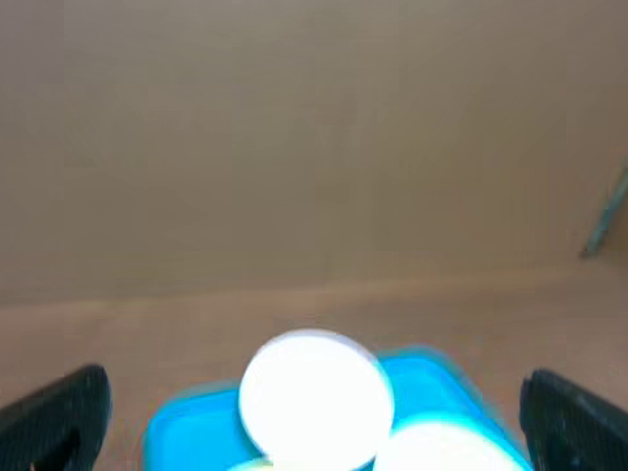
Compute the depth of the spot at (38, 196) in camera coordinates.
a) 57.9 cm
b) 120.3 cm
a)
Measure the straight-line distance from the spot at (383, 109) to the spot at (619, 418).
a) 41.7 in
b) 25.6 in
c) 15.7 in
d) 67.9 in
b)
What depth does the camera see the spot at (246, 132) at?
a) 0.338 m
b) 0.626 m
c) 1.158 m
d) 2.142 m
b)
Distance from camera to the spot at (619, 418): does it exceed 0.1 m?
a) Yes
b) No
b)
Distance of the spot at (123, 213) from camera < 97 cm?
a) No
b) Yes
b)
